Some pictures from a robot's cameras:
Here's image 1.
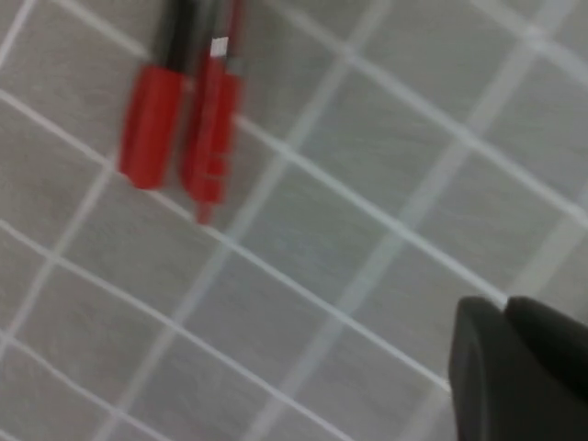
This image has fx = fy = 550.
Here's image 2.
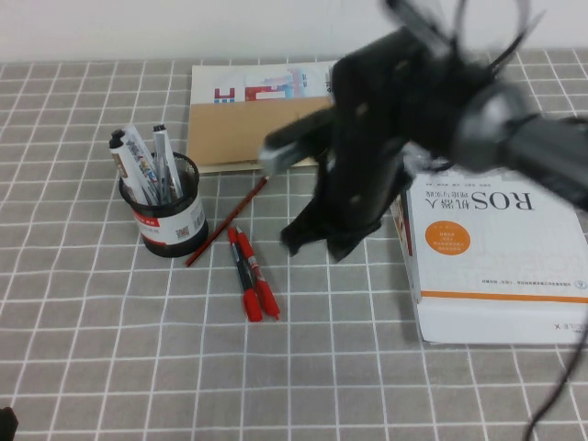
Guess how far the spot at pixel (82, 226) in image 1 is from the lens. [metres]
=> Somewhere near 0.202 m.
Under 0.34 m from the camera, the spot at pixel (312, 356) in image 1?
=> Yes
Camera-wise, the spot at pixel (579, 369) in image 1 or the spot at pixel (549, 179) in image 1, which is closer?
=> Should be the spot at pixel (579, 369) in image 1.
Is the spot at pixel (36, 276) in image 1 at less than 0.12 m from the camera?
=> No
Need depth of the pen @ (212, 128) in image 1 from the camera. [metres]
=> It's about 0.187 m away.
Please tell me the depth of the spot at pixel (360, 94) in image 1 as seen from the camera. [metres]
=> Estimated at 0.186 m.
